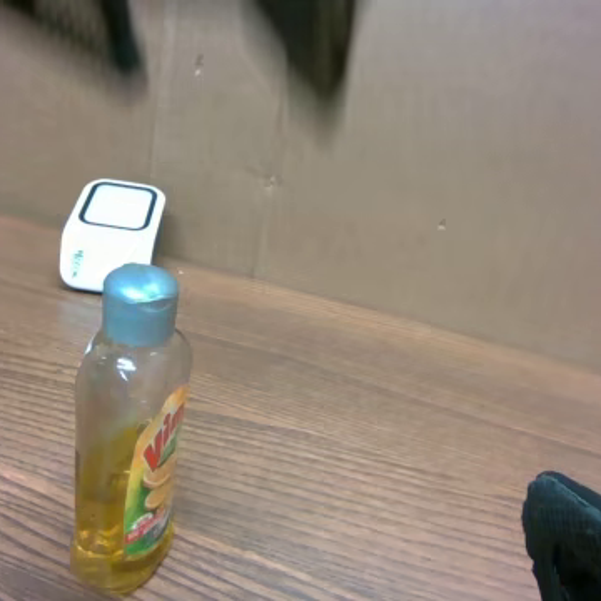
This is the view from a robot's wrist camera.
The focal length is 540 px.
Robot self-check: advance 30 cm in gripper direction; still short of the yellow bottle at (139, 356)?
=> no
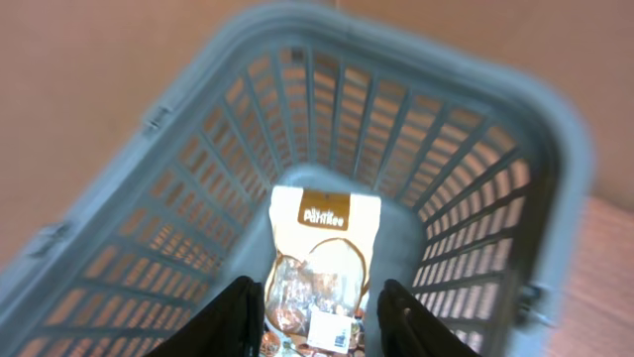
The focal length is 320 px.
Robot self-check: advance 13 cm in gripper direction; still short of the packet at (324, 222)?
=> yes
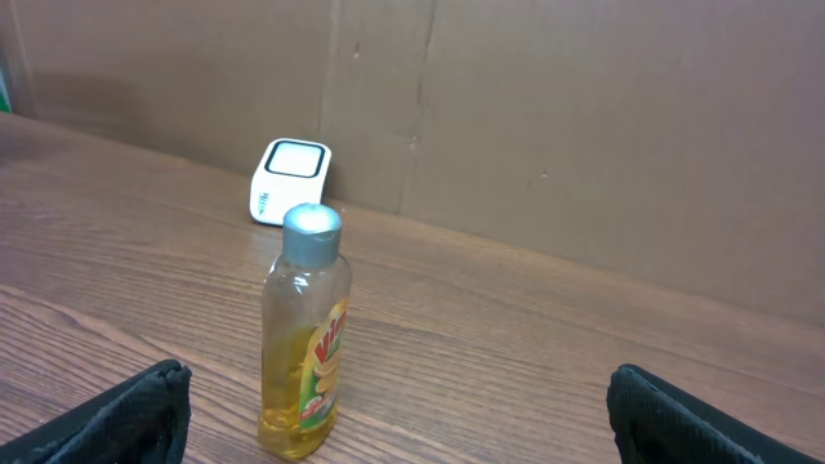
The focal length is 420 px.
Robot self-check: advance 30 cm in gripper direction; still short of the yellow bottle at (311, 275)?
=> no
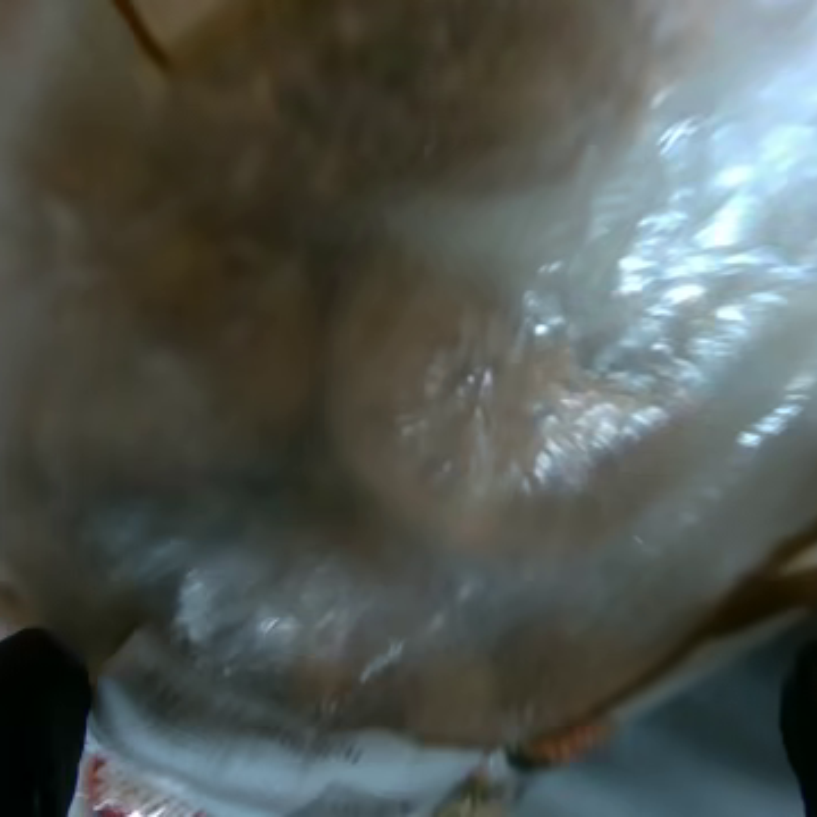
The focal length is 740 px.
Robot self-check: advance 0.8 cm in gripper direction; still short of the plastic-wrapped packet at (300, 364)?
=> yes
